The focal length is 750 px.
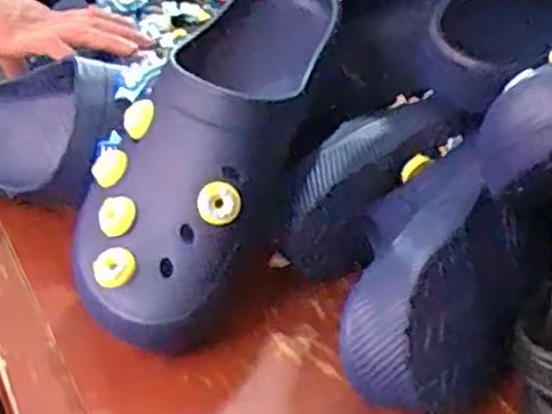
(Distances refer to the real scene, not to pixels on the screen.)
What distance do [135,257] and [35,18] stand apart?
1.051ft

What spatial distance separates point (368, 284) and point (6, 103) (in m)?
0.379

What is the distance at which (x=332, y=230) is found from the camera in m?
0.505

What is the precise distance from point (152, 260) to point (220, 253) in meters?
0.040

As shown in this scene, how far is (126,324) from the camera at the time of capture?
437mm

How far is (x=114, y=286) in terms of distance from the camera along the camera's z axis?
0.434 meters

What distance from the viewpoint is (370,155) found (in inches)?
20.44

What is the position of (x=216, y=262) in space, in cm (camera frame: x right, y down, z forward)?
(-3.5, 3.3, 43.9)

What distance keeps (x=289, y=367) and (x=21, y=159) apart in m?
0.364

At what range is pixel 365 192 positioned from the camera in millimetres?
517

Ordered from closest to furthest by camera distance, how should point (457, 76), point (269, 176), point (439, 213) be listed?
point (439, 213) < point (269, 176) < point (457, 76)

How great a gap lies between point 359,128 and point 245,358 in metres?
0.182

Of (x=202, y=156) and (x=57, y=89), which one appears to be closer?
(x=202, y=156)

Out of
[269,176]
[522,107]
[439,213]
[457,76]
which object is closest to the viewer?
[522,107]

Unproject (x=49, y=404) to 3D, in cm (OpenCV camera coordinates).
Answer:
(-13.1, 11.4, 42.7)

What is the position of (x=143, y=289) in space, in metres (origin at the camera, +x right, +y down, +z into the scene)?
(-0.077, 0.048, 0.434)

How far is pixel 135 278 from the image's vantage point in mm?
435

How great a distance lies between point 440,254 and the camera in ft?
1.281

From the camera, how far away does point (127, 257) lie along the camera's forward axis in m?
0.438

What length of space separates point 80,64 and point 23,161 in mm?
167

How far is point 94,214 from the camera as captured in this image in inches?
17.73

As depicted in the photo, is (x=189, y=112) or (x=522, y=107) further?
(x=189, y=112)
